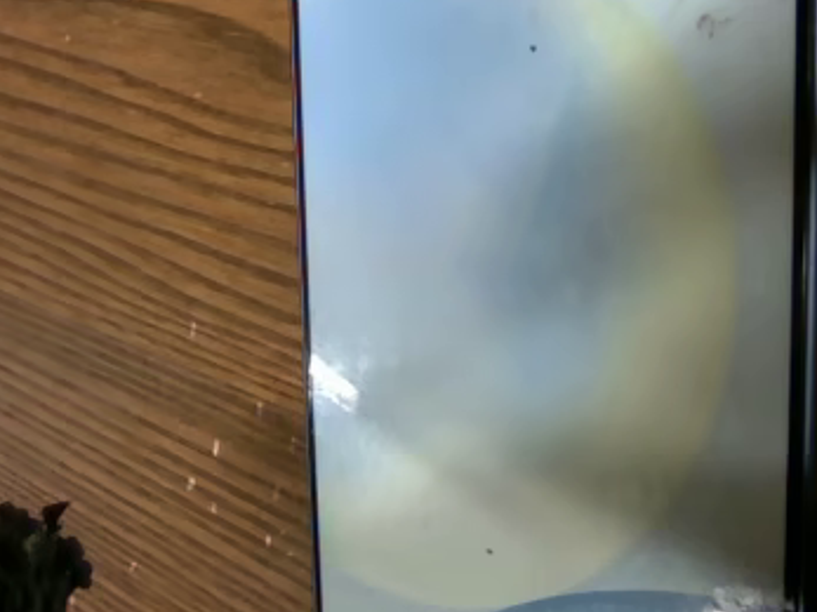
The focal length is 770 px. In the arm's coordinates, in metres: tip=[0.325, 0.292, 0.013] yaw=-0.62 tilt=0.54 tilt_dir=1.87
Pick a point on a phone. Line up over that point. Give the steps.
Phone: at (540, 276)
Going straight down, the gripper lands at: (482, 505)
Offset right in the picture ≈ 0.008 m
Offset up in the picture ≈ 0.033 m
Picture right, in the arm's axes = (cos(yaw), sin(yaw)) = (cos(-0.62), sin(-0.62)) = (0.814, -0.581)
Picture up, in the arm's axes = (-sin(yaw), cos(yaw)) = (0.581, 0.814)
Move = offset right × picture right + offset up × picture up = 0.008 × (0.814, -0.581) + 0.033 × (0.581, 0.814) = (0.026, 0.022) m
Goal = tip + move = (0.325, 0.292) + (0.026, 0.022) = (0.351, 0.314) m
Length of the move = √(0.026² + 0.022²) = 0.034 m
Lined up before moving (within 0.02 m)? 0.034 ≥ 0.02, so no
